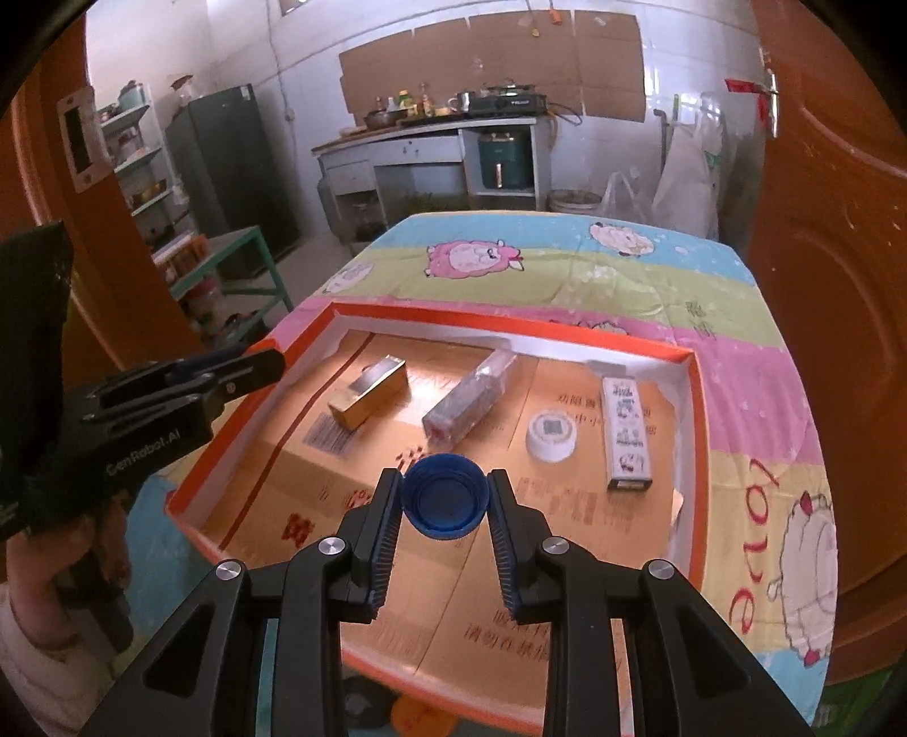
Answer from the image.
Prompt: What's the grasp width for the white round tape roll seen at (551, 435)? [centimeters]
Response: roughly 2.9 centimeters

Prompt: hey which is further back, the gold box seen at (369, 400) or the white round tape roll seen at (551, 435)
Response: the gold box

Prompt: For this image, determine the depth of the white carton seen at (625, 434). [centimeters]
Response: roughly 18.1 centimeters

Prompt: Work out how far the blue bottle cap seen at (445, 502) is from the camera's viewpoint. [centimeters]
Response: roughly 11.7 centimeters

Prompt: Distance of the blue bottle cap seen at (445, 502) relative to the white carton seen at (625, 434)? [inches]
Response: roughly 4.8 inches

